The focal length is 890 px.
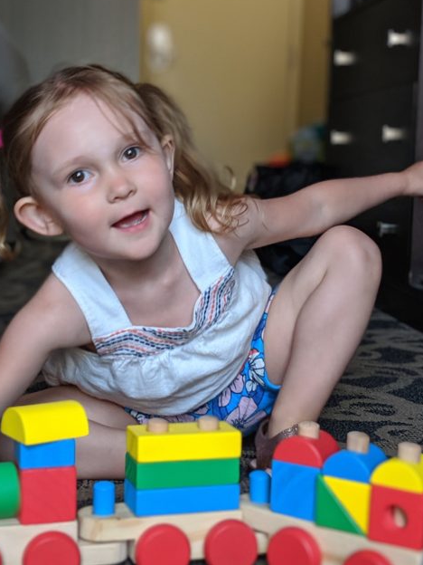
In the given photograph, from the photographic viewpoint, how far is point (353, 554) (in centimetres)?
71

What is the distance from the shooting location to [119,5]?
363cm

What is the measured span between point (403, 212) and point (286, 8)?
148 inches

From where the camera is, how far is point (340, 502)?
73 cm

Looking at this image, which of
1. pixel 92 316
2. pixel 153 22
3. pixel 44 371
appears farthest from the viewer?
pixel 153 22

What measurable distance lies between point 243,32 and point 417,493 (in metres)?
4.74

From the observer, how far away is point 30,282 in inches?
97.4

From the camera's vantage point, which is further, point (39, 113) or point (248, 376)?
point (248, 376)

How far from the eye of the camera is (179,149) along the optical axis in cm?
105

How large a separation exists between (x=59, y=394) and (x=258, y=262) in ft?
1.01

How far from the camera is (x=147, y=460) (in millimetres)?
759

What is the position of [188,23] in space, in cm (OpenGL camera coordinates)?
(-13, 149, -509)

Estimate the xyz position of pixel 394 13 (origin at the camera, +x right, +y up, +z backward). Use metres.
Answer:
(0.40, 0.59, -1.95)

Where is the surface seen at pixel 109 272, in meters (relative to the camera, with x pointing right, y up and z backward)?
(-0.11, 0.01, -1.00)

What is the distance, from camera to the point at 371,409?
1275 millimetres

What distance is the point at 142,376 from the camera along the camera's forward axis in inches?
39.6

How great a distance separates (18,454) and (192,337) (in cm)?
32

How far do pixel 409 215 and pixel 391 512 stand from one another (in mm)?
1087

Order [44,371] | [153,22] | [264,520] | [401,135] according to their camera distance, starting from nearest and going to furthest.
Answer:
[264,520]
[44,371]
[401,135]
[153,22]

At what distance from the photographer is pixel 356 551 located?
718mm

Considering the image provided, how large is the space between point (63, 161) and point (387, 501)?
45 centimetres

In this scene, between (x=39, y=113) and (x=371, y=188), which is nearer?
(x=39, y=113)

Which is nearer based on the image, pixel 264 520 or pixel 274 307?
pixel 264 520
